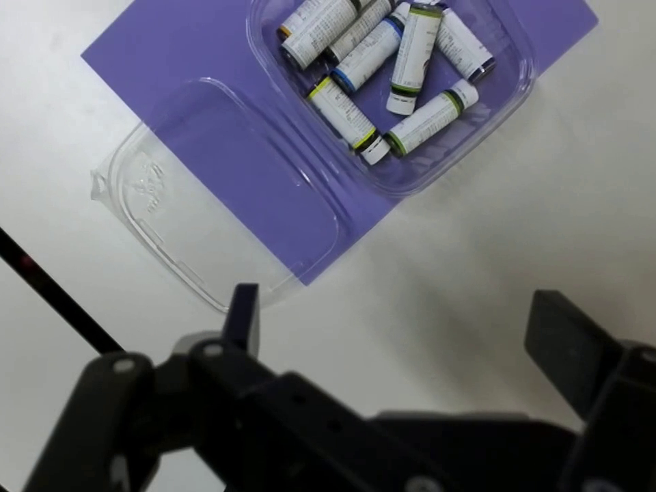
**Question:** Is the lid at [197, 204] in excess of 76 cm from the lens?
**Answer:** no

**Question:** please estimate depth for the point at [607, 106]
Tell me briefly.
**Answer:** Depth: 44.0 cm.

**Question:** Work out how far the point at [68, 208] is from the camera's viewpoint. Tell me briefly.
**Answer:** Depth: 40.5 cm.

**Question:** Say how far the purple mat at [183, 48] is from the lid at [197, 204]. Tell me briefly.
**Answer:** They're about 12.4 cm apart.

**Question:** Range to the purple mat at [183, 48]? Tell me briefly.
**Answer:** Depth: 39.1 cm.

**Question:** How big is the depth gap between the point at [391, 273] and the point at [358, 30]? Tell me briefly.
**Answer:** About 6.8 cm.

